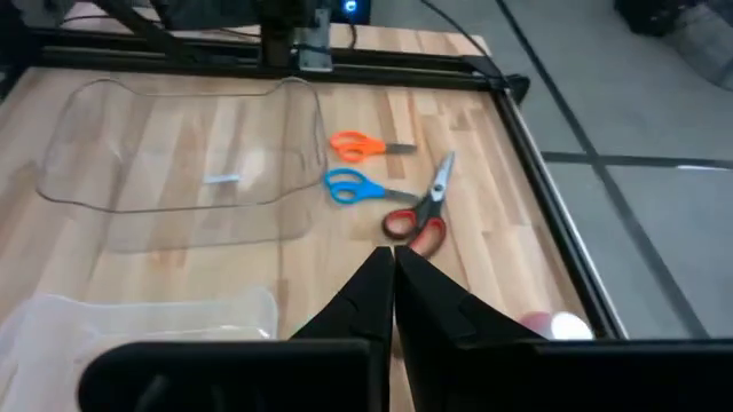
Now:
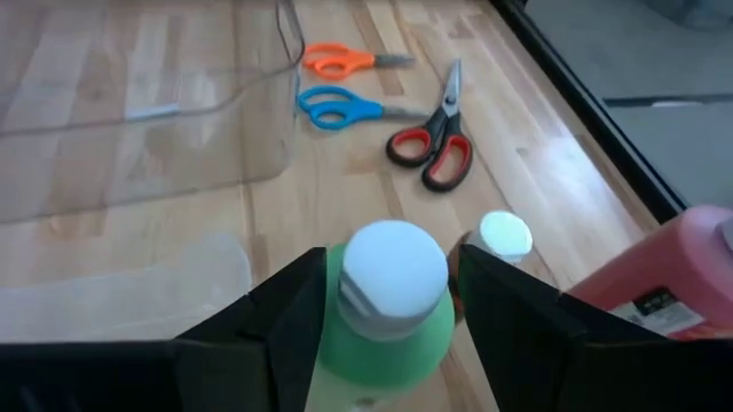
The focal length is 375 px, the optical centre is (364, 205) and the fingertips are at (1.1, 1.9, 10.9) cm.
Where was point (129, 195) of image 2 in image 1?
[202, 242]
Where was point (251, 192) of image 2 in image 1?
[282, 247]
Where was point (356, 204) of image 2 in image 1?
[353, 264]
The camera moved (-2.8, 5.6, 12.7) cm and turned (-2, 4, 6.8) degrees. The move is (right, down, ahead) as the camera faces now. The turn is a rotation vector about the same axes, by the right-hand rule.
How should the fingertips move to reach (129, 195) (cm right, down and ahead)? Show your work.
In image 1: (202, 242)
Lens distortion: small
Without the rotation = (202, 242) rotated by (2, -4, -6.8) degrees = (176, 251)
Parallax in y = 251 - 195 = 56 px
Pixels from centre = 251 - 205 = 46 px
Depth = (focal length × move down - pixels from centre × move ahead) / parallax = (375 × 5.6 - 46 × 12.7) / 56 = (2100 - 584.2) / 56 = 1515.8 / 56 = 27.1 cm
Right of the camera ≈ -17.2 cm
Down from the camera ≈ -0.7 cm
Offset = (right, down, depth) - fingertips = (-17.2, -0.7, 27.1) - (1.1, 1.9, 10.9) = (-18.3, -2.6, 16.2) cm
Between the fingers? no
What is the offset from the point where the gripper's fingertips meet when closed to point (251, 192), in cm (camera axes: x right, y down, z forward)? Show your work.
In image 1: (282, 247)
Lens distortion: small
Without the rotation = (282, 247) rotated by (2, -4, -6.8) degrees = (259, 246)
Parallax in y = 246 - 192 = 54 px
Pixels from centre = 246 - 205 = 41 px
Depth = (focal length × move down - pixels from centre × move ahead) / parallax = (375 × 5.6 - 41 × 12.7) / 54 = (2100 - 520.7) / 54 = 1579.3 / 54 = 29.2 cm
Right of the camera = (x - centre x) × depth / focal length = (251 - 364) × 29.2 / 375 = -8.8 cm
Down from the camera = (y - centre y) × depth / focal length = (192 - 205) × 29.2 / 375 = -1.0 cm
Offset = (right, down, depth) - fingertips = (-8.8, -1.0, 29.2) - (1.1, 1.9, 10.9) = (-9.9, -2.9, 18.3) cm
Between the fingers? no
